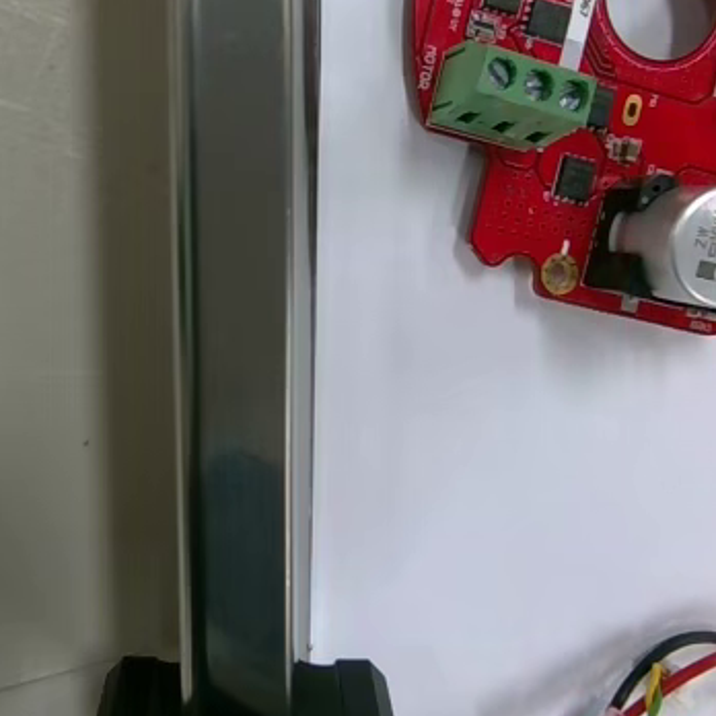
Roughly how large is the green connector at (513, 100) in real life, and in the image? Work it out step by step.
Actual size ~ 2.0 cm
Endpoints: (438, 80), (585, 120)
Apparent size = sqrt((585 - 438)**2 + (120 - 80)**2) = 152 px
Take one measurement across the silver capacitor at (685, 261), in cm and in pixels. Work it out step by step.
Actual size ~ 1.5 cm
Endpoints: (685, 188), (685, 303)
Apparent size = 303 - 188 = 115 px
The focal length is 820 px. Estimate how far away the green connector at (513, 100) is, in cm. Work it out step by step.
Distance = focal length * actual size / apparent size = 820 * 2.0 / 152 = 10.8 cm
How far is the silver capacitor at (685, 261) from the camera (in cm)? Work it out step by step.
Distance = focal length * actual size / apparent size = 820 * 1.5 / 115 = 10.7 cm
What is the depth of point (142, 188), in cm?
10.4
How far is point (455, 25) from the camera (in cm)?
11.1
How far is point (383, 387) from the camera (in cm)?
11.8
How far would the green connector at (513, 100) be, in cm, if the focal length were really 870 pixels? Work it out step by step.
Distance = focal length * actual size / apparent size = 870 * 2.0 / 152 = 11.4 cm
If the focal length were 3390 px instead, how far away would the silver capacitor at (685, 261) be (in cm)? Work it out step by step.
Distance = focal length * actual size / apparent size = 3390 * 1.5 / 115 = 44.2 cm
